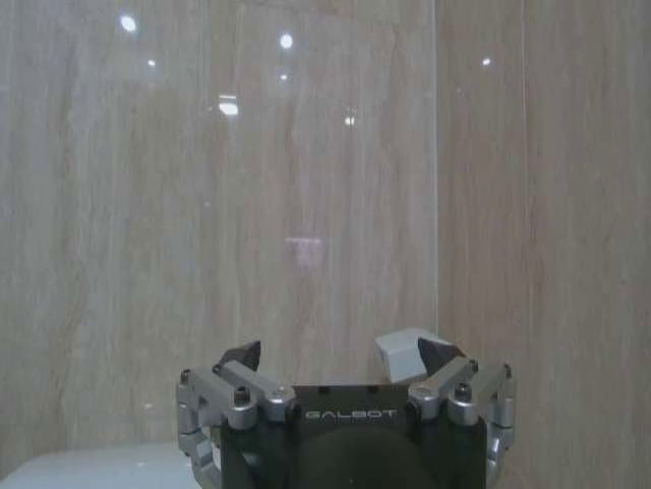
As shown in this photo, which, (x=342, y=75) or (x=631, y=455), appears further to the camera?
(x=342, y=75)

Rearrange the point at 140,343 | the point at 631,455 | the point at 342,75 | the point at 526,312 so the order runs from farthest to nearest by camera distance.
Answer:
the point at 342,75 → the point at 140,343 → the point at 526,312 → the point at 631,455

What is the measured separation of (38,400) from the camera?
567mm

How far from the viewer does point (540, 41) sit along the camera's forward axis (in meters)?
0.424

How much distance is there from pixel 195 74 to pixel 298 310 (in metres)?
0.395

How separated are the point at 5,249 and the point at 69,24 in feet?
1.073

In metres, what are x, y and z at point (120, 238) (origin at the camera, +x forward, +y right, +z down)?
(0.599, -0.383, -0.016)

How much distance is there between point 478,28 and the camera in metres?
0.563

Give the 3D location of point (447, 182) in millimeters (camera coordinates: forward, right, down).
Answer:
(660, 238, -102)

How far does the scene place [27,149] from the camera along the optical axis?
1.962 feet

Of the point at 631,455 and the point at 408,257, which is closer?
the point at 631,455

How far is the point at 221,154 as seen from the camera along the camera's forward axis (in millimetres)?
646

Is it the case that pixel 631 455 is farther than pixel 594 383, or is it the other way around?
pixel 594 383

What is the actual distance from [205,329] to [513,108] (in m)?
0.579

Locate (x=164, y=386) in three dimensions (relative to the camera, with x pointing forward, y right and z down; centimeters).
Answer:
(59.3, -29.9, 18.5)

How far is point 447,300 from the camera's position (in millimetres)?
648

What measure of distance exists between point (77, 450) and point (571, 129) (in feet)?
2.710

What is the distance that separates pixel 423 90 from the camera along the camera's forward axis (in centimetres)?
72.9

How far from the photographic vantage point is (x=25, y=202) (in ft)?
1.953

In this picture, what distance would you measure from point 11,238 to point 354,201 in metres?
0.637

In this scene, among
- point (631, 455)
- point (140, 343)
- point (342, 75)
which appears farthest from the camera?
point (342, 75)

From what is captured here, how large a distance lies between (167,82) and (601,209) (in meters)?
0.688

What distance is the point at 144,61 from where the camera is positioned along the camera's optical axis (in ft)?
2.023
